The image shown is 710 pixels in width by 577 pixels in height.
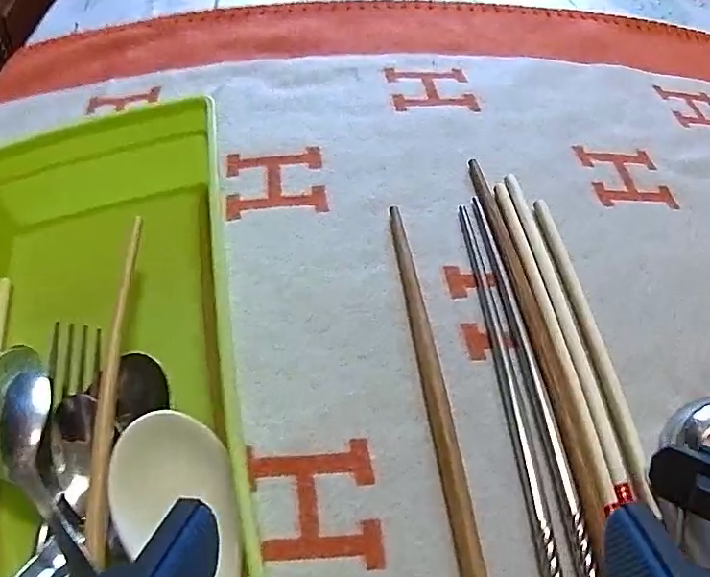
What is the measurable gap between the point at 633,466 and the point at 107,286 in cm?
21.8

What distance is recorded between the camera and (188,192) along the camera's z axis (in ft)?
0.861

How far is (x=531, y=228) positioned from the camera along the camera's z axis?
251mm

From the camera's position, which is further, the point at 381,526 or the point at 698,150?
the point at 698,150

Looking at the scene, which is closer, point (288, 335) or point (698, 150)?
point (288, 335)

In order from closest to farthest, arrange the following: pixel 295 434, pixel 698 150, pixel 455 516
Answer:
pixel 455 516, pixel 295 434, pixel 698 150

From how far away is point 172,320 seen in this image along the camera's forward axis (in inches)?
8.81

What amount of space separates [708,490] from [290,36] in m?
0.336

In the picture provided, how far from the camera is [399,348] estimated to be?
0.714 ft

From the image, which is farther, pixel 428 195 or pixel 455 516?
pixel 428 195

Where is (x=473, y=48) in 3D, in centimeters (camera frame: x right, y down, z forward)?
(7.2, -15.3, 34.7)

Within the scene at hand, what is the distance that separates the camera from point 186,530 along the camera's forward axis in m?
0.102

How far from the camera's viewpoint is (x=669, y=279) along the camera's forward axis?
0.239 metres

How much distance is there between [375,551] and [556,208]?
174 millimetres

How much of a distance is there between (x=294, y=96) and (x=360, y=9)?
0.113 metres

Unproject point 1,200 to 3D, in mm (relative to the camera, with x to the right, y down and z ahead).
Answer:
(-166, -45, 240)

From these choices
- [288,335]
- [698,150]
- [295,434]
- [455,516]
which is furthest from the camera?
[698,150]

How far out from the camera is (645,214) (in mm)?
264

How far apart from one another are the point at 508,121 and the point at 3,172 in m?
0.253

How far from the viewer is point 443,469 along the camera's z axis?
18.7cm

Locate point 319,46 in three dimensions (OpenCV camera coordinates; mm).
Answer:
(-23, -150, 343)

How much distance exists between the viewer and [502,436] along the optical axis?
0.196 metres

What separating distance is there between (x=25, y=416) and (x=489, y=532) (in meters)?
0.160
